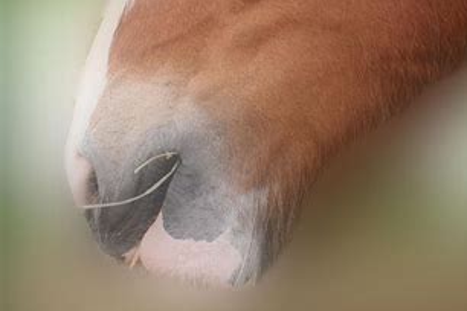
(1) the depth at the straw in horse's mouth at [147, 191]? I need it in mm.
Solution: Somewhere near 1460 mm.
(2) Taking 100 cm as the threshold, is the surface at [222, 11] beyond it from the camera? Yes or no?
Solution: yes
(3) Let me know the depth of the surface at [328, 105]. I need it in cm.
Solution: Depth: 147.7 cm.
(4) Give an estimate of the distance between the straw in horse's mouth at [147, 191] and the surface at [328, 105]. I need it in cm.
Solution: My estimate is 17.5 cm.
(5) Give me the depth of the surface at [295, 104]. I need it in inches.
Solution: Looks like 57.7 in.
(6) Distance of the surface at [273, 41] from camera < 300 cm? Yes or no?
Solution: yes
